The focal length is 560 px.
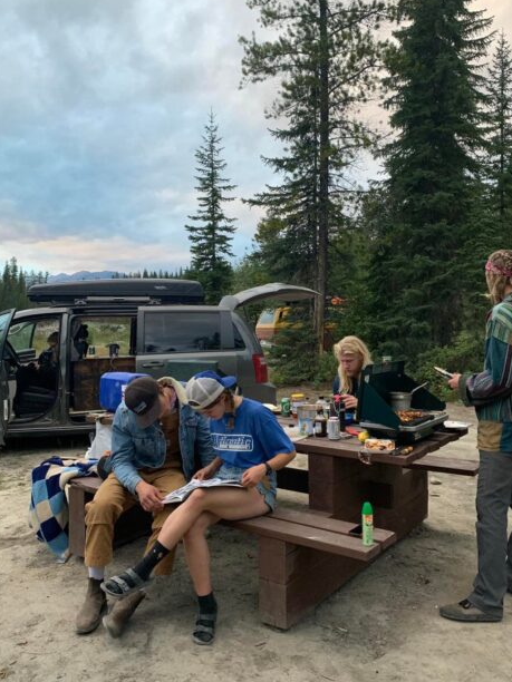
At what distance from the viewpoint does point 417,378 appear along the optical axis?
11664 mm

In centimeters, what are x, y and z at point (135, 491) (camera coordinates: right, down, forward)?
(-68, 85, 319)

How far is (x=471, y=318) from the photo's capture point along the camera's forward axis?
12.5 metres

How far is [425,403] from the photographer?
12.3ft

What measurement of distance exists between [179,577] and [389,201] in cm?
1162

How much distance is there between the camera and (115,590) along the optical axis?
2783mm

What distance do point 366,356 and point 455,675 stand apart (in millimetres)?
2315

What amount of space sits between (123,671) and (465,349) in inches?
408

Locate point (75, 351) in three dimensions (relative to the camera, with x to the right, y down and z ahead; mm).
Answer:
(-2225, 131, 7011)

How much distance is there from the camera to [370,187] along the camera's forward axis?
45.5 feet

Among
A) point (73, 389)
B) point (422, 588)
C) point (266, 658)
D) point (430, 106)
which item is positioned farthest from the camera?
point (430, 106)

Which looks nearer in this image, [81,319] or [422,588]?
[422,588]

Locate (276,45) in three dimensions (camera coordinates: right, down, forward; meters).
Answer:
(0.47, -6.94, 13.24)

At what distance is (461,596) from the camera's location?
3178 millimetres

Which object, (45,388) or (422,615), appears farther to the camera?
(45,388)

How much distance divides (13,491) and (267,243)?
10.5 meters

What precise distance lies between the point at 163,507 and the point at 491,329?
1999 millimetres

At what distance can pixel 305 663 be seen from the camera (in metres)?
2.60

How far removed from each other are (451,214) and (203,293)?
7.55 meters

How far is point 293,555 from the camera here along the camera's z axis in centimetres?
292

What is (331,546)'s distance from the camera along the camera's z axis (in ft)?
8.69

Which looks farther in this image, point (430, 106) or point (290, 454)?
point (430, 106)

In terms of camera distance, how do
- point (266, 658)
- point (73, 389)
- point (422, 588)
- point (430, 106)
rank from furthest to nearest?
point (430, 106) > point (73, 389) > point (422, 588) > point (266, 658)
